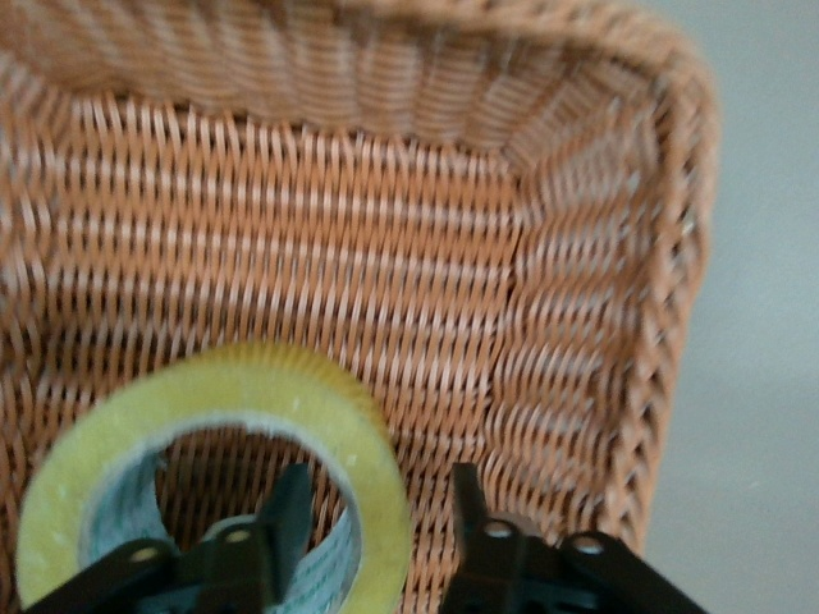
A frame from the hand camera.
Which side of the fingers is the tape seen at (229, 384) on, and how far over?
41 millimetres left

